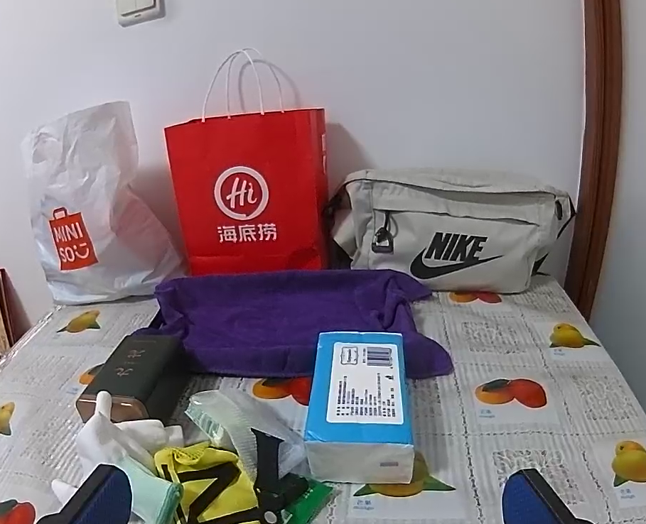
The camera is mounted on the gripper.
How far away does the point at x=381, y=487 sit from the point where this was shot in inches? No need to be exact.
13 inches

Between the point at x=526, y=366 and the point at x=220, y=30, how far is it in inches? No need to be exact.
28 inches

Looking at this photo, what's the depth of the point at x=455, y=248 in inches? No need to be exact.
25 inches

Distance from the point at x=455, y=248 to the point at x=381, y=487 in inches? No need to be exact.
16 inches

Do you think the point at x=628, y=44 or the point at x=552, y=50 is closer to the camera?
the point at x=628, y=44

